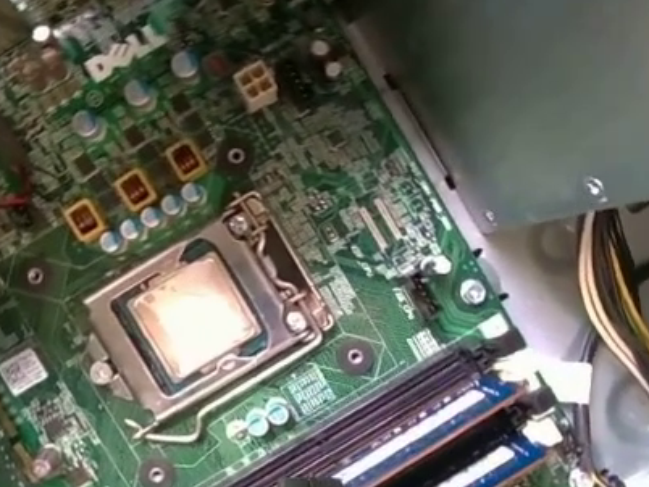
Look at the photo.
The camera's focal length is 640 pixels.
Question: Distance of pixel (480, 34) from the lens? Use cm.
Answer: It's about 16.1 centimeters away.

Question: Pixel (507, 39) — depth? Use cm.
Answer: That's 15.2 centimeters.

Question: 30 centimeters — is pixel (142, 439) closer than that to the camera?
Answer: Yes.

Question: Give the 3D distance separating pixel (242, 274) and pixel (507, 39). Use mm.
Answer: It's about 99 millimeters.

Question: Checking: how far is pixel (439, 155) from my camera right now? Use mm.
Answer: Somewhere near 222 millimeters.

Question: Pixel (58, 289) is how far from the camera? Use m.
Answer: 0.197 meters.

